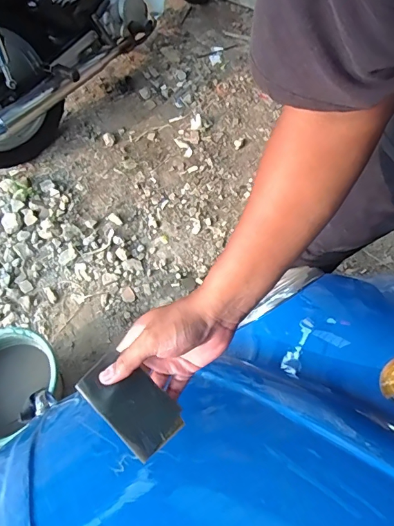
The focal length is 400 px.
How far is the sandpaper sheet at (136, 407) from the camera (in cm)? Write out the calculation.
Edges: (94, 364), (168, 441)
Actual size ≈ 12.3 cm
Size in the image = √((168 - 94)² + (441 - 364)²) = 107 px
Distance from the camera = focal length · actual size / size in the image = 400 · 12.3 / 107 = 46.0 cm
